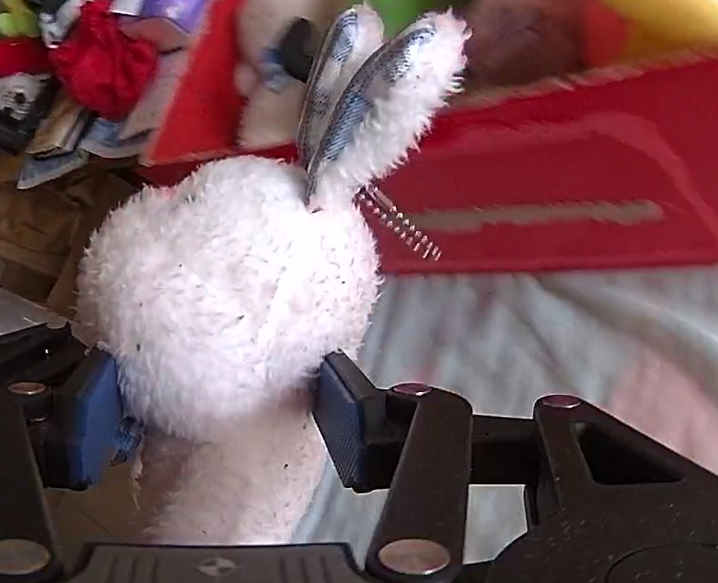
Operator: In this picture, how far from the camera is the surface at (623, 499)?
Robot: about 2.8 inches
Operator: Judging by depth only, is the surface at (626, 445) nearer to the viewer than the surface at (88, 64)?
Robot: yes
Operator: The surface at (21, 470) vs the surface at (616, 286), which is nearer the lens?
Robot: the surface at (21, 470)
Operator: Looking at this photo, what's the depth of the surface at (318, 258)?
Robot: about 5.3 inches
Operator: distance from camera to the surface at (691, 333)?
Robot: about 9.9 inches
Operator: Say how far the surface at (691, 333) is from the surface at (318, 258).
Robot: about 7.3 inches
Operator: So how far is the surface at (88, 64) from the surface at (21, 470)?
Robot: about 28.7 inches
